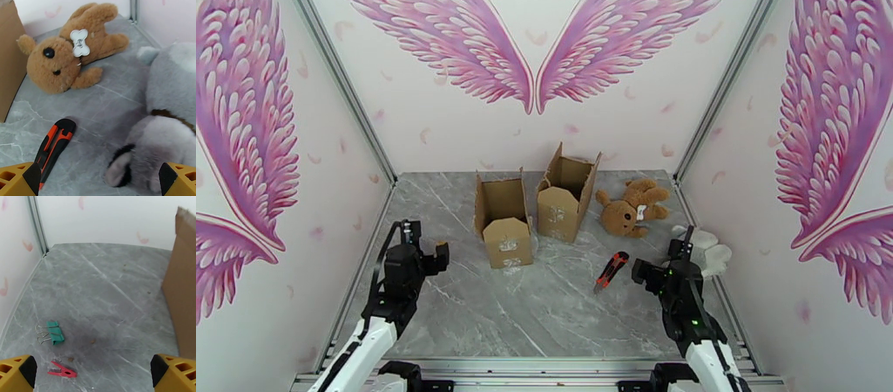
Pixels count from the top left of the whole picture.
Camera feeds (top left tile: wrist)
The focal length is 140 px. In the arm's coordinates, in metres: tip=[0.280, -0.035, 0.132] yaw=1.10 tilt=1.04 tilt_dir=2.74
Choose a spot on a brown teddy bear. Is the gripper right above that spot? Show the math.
Brown teddy bear: pixel (68, 63)
Spot straight below the gripper: (107, 175)
Gap right in the image ≈ -0.062 m
Gap up in the image ≈ 0.175 m
Image right, in the arm's axes = (cos(yaw), sin(yaw)) = (cos(1.10), sin(1.10)) = (0.454, 0.891)
Image up, in the arm's axes = (-sin(yaw), cos(yaw)) = (-0.891, 0.454)
Move = gap right * image right + gap up * image up = -0.062 * (0.454, 0.891) + 0.175 * (-0.891, 0.454) = (-0.184, 0.024) m
New position = tip + move = (0.280, -0.035) + (-0.184, 0.024) = (0.096, -0.011) m
Length of the move = sqrt((-0.184)^2 + 0.024^2) = 0.186 m
Lined up (within 0.02 m)? 0.186 >= 0.02, so no
